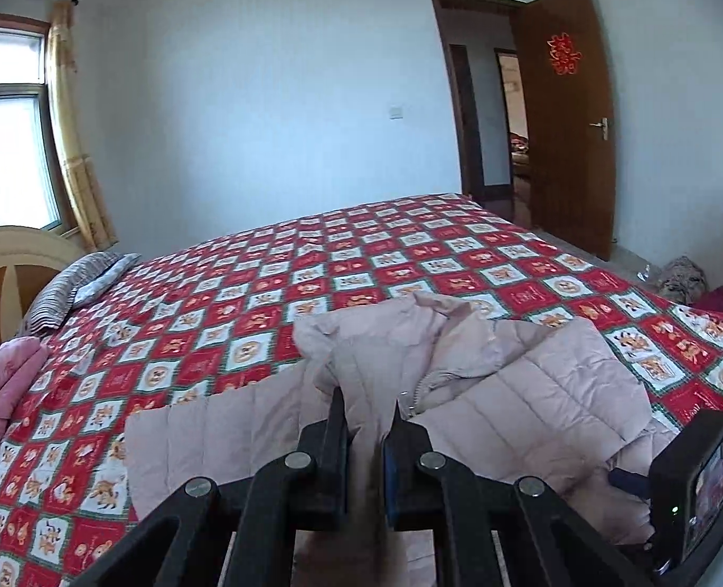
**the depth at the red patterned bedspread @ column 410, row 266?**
Roughly 0.72 m from the viewpoint.

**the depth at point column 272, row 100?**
Roughly 1.88 m from the viewpoint.

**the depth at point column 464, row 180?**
Roughly 2.32 m from the viewpoint.

